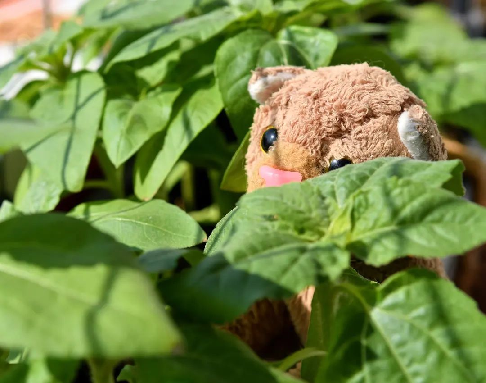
* **the bear ear at (270,80) end-to-end length:** 1.2 inches
* **gripper opening for the brown plush toy at (320,146):** 4.6 inches
* **estimated 3D distance, the brown plush toy at (320,146) to the bear ear at (270,80):** 1.9 inches
* **depth to the brown plush toy at (320,146):** 16.0 inches
